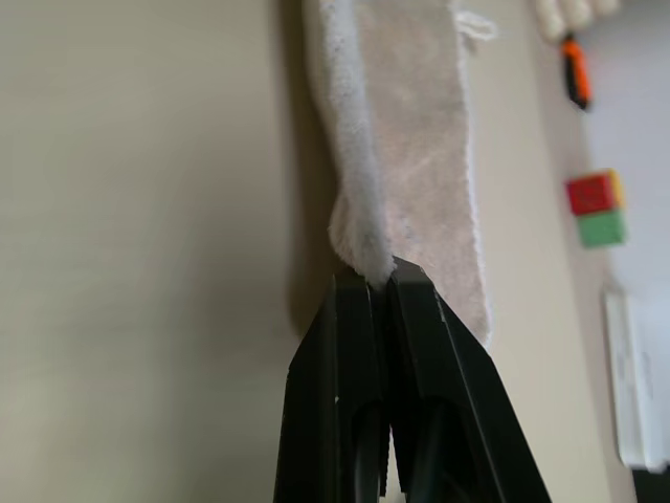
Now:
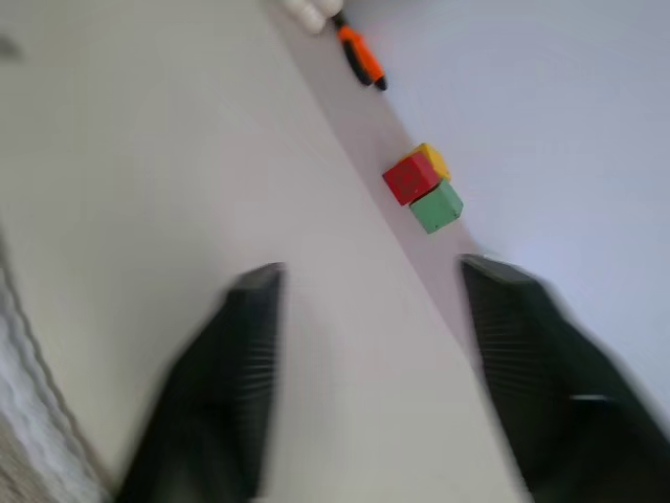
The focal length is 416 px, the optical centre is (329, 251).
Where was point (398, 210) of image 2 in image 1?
[569, 217]
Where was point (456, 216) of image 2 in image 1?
[620, 242]
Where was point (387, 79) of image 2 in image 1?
[591, 102]
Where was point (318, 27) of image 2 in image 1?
[554, 34]
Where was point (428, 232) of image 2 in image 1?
[585, 247]
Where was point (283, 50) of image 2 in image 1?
[526, 47]
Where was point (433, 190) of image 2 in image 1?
[606, 211]
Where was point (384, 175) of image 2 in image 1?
[567, 184]
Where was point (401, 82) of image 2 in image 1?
[604, 110]
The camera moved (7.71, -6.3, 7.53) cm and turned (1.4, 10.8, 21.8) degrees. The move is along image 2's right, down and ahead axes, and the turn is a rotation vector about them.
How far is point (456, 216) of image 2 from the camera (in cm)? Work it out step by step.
Match in image 1: (620, 242)
Lens distortion: small
Without the rotation = (620, 242) rotated by (-1.4, -10.8, -21.8) degrees = (498, 170)
Disparity in y = 170 − 216 = -46 px
Pixels from centre = 170 − 251 = -81 px
Depth = (focal length × move down − pixels from centre × move ahead) / disparity = (416 × (-6.3) − (-81) × 7.53) / (-46) = (-2620.8 − (-609.93)) / (-46) = -2010.87 / (-46) = 43.7 cm
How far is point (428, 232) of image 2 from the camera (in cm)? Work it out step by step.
Match in image 1: (585, 247)
Lens distortion: small
Without the rotation = (585, 247) rotated by (-1.4, -10.8, -21.8) degrees = (473, 184)
Disparity in y = 184 − 232 = -48 px
Pixels from centre = 184 − 251 = -67 px
Depth = (focal length × move down − pixels from centre × move ahead) / disparity = (416 × (-6.3) − (-67) × 7.53) / (-48) = (-2620.8 − (-504.51)) / (-48) = -2116.29 / (-48) = 44.1 cm
